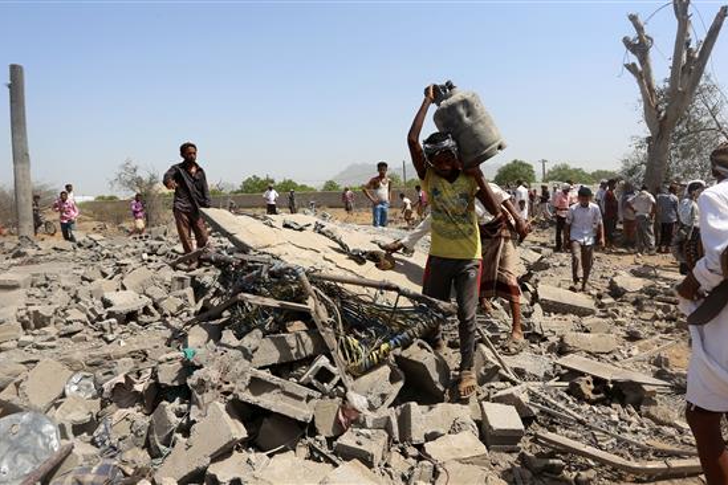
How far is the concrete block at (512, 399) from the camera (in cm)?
372.5
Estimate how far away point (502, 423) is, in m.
3.400
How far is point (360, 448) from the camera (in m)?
3.066
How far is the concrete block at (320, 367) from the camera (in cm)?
352.5
